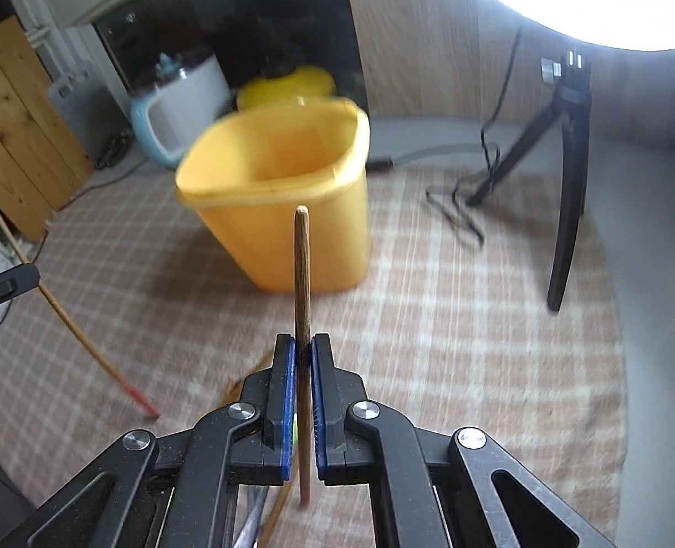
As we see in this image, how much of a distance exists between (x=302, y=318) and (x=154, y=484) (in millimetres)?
70

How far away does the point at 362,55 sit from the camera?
16.41 inches

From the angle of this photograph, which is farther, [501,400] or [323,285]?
[323,285]

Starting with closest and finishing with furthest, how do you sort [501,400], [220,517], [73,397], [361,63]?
[220,517] < [501,400] < [73,397] < [361,63]

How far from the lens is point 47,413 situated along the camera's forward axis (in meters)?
0.277

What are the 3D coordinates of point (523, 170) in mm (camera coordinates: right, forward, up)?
(237, 370, 125)

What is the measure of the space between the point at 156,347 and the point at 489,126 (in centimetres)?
52.6

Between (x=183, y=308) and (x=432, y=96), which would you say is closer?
(x=183, y=308)

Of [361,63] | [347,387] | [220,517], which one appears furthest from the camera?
[361,63]

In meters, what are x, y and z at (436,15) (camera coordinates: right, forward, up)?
(0.143, 0.345, 0.339)

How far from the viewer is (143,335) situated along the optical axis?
0.326 metres

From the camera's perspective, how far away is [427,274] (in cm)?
31.5

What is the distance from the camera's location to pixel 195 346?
12.18 inches

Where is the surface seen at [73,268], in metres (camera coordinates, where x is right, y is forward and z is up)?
(-0.410, 0.418, 0.003)

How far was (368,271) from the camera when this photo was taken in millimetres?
328

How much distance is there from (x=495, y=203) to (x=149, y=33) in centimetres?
73.9

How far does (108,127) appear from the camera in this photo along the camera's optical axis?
0.629m

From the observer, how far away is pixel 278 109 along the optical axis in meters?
0.270

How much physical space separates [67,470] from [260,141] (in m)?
0.408

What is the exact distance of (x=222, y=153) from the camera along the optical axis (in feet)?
0.917

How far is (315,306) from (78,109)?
71.6 centimetres

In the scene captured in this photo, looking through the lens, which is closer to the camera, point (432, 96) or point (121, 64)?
point (432, 96)

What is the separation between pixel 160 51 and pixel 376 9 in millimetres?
499
